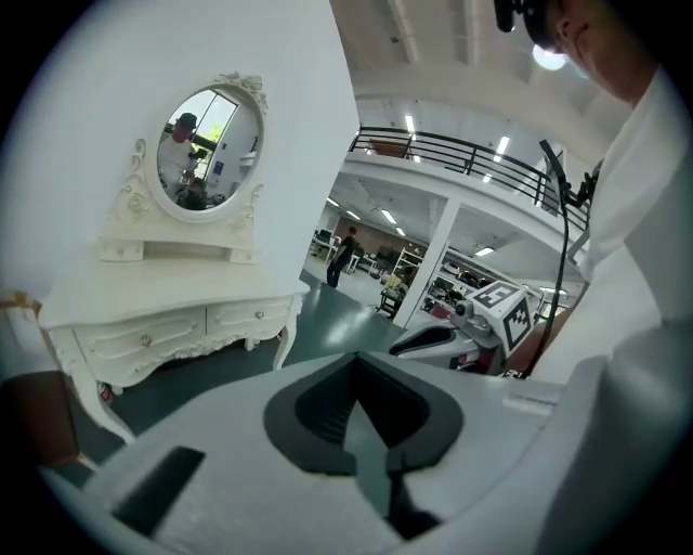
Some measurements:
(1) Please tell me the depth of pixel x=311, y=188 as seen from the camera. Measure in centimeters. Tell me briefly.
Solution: Looking through the camera, pixel x=311, y=188 is about 117.0 centimeters away.
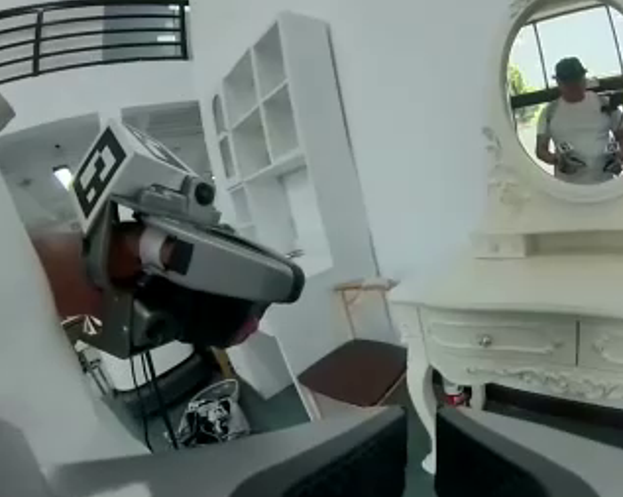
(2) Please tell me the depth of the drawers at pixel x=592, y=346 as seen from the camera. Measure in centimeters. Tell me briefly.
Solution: Looking through the camera, the drawers at pixel x=592, y=346 is about 37.3 centimeters away.
